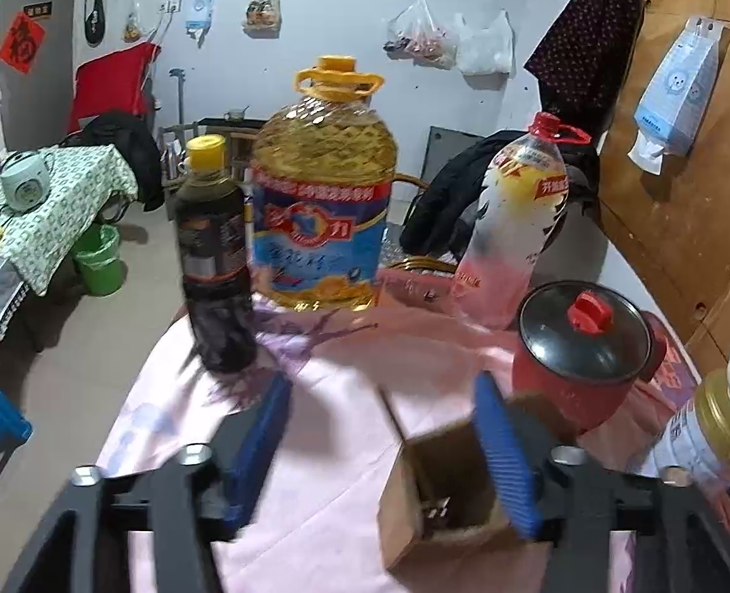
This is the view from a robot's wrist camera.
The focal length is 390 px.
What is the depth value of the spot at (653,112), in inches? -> 24.9 in
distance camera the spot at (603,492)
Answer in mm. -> 63 mm
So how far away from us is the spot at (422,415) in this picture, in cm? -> 43.7 cm
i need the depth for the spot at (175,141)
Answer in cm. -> 196.4 cm
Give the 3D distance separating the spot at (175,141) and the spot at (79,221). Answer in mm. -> 908 mm
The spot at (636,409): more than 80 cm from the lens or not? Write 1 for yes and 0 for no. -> 0
